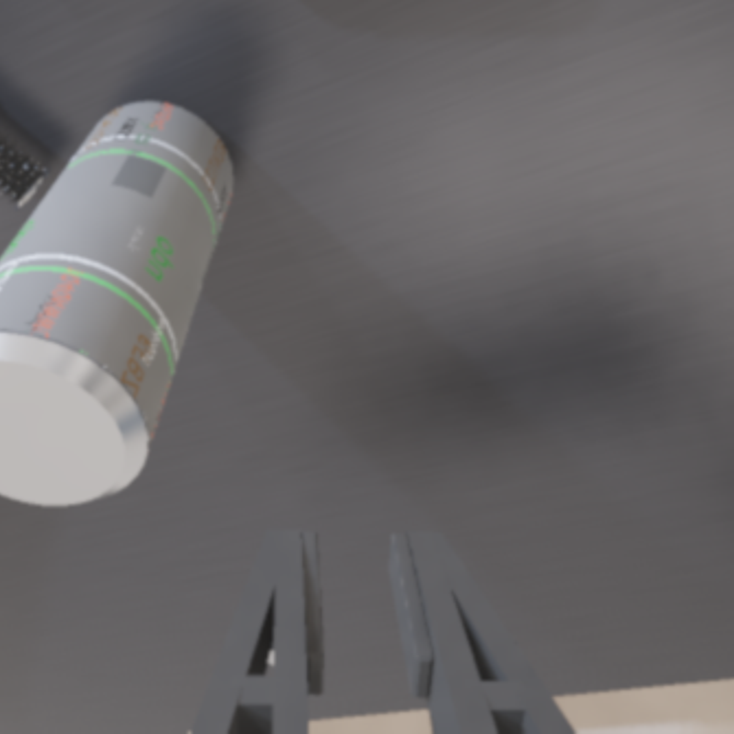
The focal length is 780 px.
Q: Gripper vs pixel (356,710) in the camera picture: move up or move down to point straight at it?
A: down
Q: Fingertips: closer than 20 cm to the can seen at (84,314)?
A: yes
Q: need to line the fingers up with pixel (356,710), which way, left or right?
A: right
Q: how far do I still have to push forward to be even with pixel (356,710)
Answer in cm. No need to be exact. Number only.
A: 27
